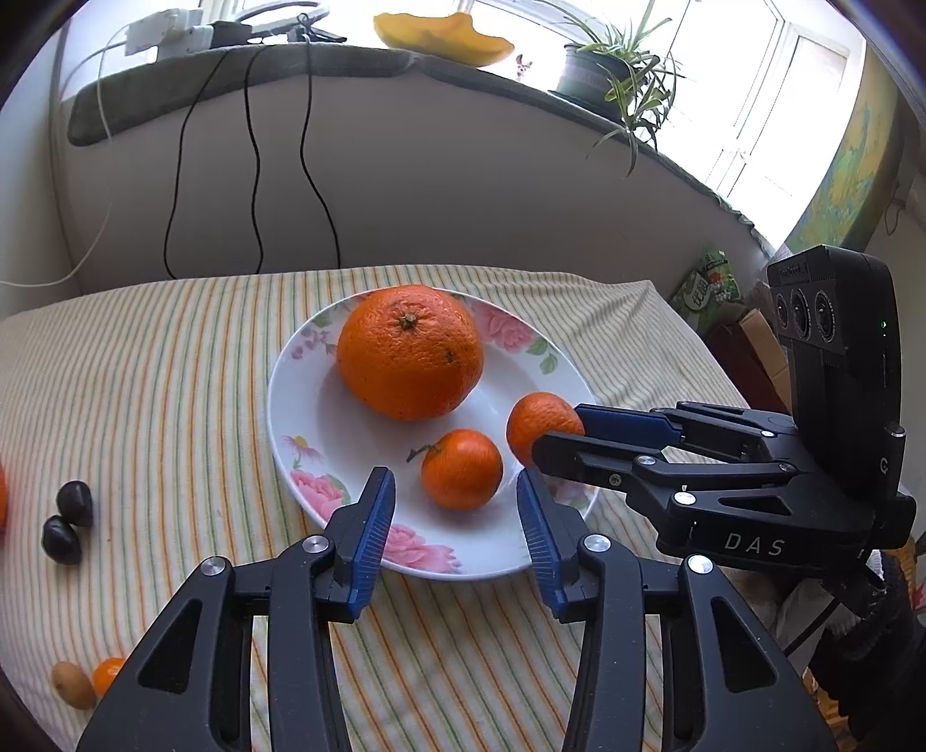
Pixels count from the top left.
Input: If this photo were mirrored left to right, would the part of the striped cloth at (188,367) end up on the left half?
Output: No.
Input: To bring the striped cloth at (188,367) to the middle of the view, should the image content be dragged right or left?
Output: Right.
